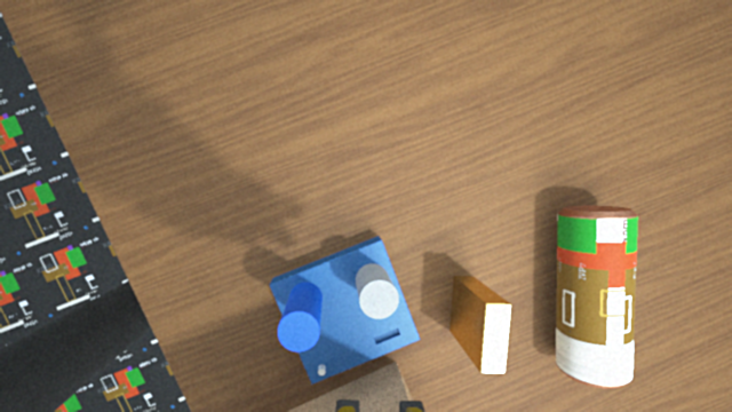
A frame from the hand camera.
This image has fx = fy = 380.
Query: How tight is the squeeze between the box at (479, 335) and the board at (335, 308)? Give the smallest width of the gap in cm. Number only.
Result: 3
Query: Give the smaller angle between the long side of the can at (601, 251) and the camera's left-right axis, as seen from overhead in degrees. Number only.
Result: 88
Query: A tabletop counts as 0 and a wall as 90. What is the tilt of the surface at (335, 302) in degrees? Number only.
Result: 0
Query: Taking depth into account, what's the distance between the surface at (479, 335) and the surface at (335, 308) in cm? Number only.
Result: 11
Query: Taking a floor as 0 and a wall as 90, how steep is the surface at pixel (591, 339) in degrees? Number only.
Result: 38
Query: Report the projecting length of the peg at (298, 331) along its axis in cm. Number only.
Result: 6
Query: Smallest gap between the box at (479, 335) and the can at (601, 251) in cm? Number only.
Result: 6
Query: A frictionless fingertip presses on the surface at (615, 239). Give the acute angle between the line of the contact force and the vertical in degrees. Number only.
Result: 8
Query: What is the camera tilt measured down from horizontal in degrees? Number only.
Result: 83
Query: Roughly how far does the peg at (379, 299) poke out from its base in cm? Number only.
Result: 5
